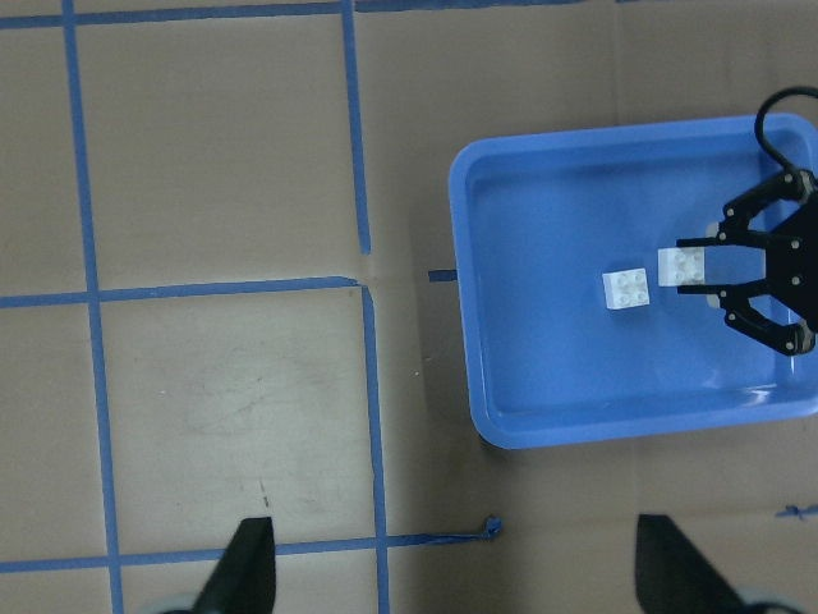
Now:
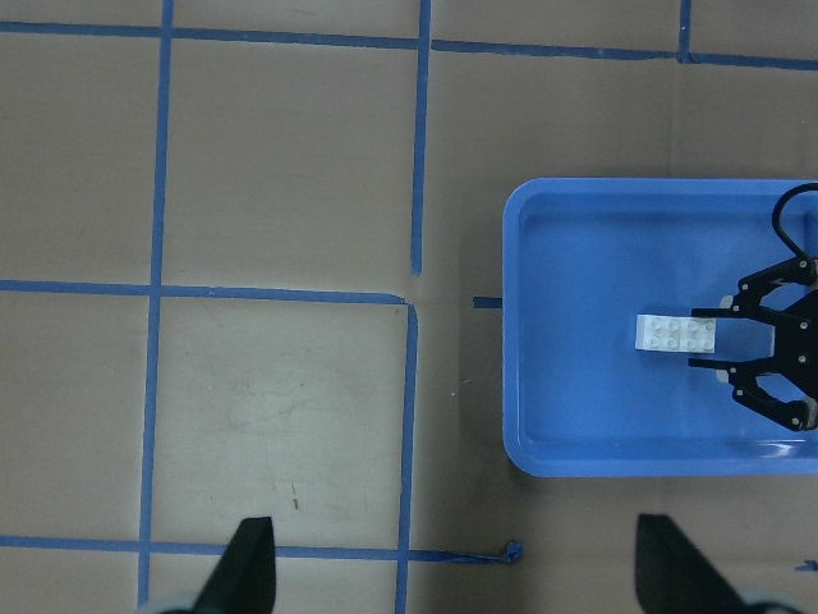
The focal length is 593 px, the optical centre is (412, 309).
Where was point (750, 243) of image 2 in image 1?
[709, 187]
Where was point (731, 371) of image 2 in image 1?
moved
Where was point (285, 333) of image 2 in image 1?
[235, 327]
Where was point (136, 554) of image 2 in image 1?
[105, 569]
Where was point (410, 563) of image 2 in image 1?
[389, 550]
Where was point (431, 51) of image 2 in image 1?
[355, 14]
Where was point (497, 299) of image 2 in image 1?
[453, 271]
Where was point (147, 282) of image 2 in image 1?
[84, 288]
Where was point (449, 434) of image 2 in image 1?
[416, 414]
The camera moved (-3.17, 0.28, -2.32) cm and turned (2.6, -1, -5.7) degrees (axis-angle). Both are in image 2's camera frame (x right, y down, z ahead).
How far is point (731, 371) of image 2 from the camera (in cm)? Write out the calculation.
Same point in image 1: it moved, so can't triangulate
Estimated depth ~ 50.2 cm
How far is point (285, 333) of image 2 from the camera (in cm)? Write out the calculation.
Same point in image 1: (235, 327)
Lens distortion: small
Without the rotation = (235, 327) rotated by (-2.6, 1, 5.7) degrees = (244, 337)
Parallax in x = 244 - 285 = -41 px
Pixels from centre = 244 - 412 = -168 px
Depth = (focal length * move right - pixels from centre * move ahead) / parallax = (593 * (-3.17) - (-168) * (-2.32)) / (-41) = (-1879.81 - 389.76) / (-41) = -2269.57 / (-41) = 55.4 cm
